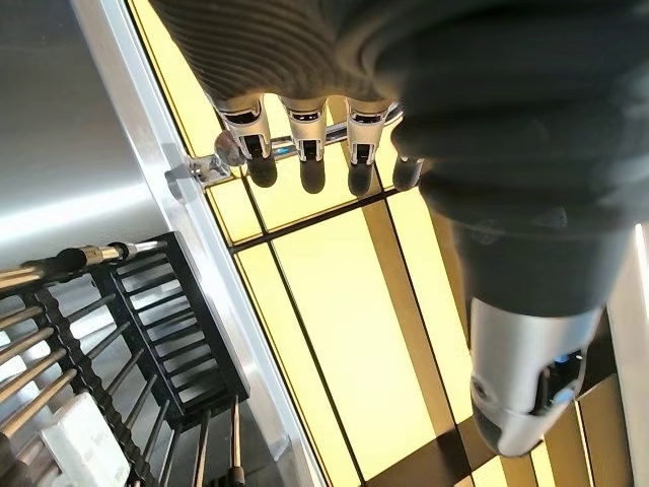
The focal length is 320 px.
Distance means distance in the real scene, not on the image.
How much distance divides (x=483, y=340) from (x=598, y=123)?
0.039 m

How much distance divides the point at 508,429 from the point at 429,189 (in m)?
0.052

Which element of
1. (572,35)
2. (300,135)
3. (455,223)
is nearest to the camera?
(572,35)

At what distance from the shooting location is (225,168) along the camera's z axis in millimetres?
411

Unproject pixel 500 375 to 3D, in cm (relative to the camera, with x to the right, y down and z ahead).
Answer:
(3.2, 2.2, 6.1)

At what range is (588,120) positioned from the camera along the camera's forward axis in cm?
4.1

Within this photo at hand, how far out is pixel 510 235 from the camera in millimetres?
51

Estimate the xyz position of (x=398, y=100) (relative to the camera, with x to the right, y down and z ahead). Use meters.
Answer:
(0.013, -0.031, 0.061)

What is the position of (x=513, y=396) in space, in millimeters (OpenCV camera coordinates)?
(35, 26, 62)

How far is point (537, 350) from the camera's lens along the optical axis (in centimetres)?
5.6

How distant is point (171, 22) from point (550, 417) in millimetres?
110

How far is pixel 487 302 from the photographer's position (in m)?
0.058

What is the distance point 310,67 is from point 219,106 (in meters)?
0.043

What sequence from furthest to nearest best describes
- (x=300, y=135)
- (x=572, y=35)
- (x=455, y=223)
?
1. (x=300, y=135)
2. (x=455, y=223)
3. (x=572, y=35)

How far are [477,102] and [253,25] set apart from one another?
0.047m

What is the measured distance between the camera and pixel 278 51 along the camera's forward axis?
0.069 metres

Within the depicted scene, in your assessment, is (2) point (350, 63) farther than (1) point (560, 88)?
Yes

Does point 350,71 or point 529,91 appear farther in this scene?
point 350,71

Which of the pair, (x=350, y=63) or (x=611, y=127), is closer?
(x=611, y=127)

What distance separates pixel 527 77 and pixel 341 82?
0.048 metres

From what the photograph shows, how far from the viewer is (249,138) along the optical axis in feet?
0.462

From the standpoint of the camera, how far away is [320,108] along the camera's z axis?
12.4 centimetres

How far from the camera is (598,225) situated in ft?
0.152
